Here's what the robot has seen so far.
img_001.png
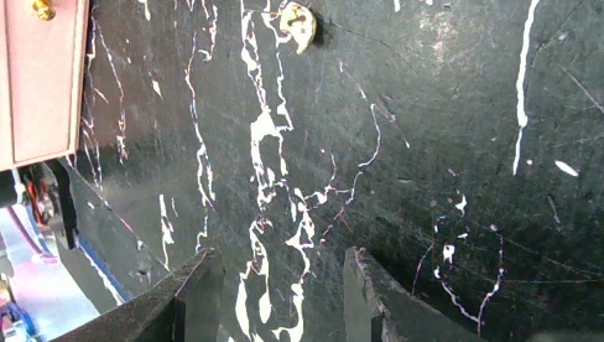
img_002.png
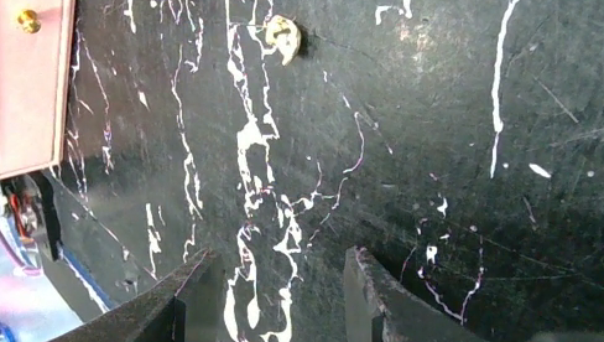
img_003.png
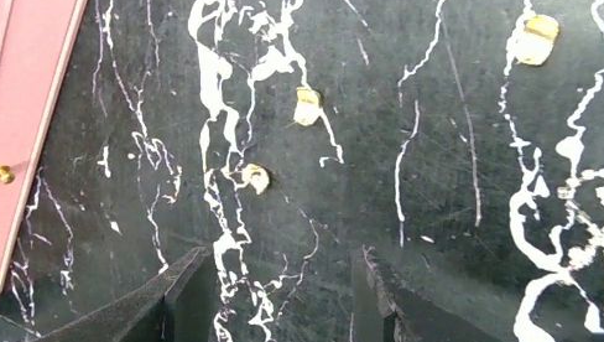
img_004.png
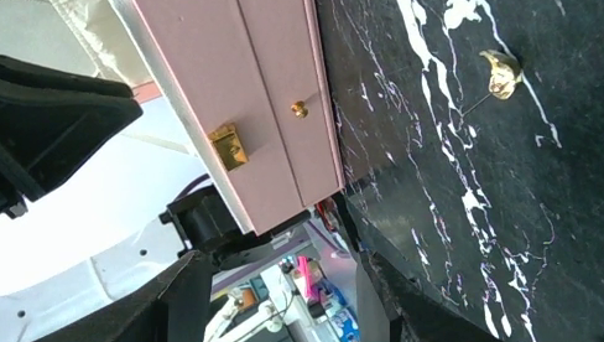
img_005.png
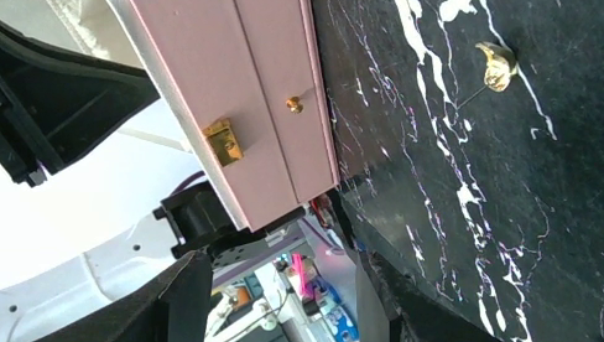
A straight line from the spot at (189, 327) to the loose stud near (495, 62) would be 103 mm long.
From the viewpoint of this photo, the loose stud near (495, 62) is 144 mm away.
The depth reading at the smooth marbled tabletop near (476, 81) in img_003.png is 176 mm.
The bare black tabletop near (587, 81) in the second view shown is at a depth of 94 mm.
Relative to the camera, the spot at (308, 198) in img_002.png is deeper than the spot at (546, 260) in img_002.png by 53 mm.
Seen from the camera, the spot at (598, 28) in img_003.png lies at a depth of 156 mm.
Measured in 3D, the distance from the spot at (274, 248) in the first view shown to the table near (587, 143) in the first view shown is 114 mm.
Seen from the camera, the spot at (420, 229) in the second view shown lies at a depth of 132 mm.
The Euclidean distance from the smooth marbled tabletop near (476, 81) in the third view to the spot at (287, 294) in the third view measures 119 mm.
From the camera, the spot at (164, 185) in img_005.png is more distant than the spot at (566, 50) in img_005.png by 722 mm.
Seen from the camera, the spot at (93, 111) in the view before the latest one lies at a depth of 324 mm.
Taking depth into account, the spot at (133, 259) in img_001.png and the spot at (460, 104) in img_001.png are 251 mm apart.
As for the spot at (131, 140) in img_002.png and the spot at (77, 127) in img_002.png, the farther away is the spot at (77, 127) in img_002.png.
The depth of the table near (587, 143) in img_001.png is 94 mm.
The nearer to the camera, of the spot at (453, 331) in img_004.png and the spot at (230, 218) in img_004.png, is the spot at (453, 331) in img_004.png.
